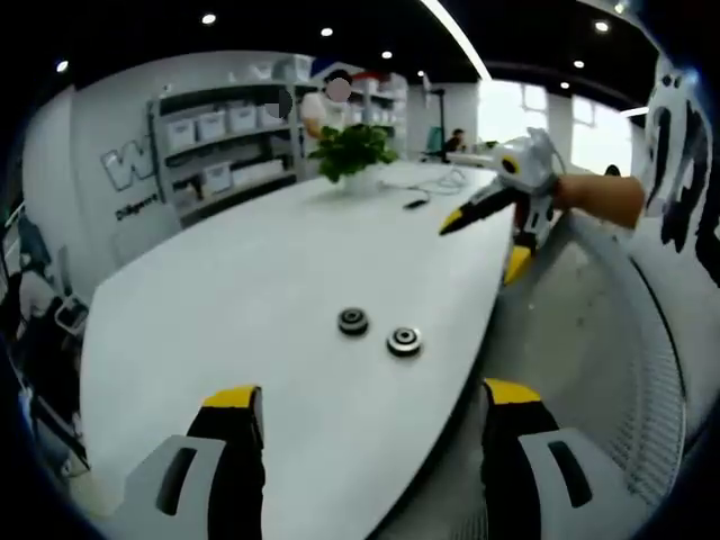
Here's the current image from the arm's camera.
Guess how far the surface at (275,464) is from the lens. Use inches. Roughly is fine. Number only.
7

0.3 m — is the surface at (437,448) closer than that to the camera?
Yes.

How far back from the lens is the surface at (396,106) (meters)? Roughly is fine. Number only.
3.43

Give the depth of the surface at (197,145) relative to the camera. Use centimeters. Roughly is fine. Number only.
147

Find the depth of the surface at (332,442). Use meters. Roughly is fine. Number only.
0.19

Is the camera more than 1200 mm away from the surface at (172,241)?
No.

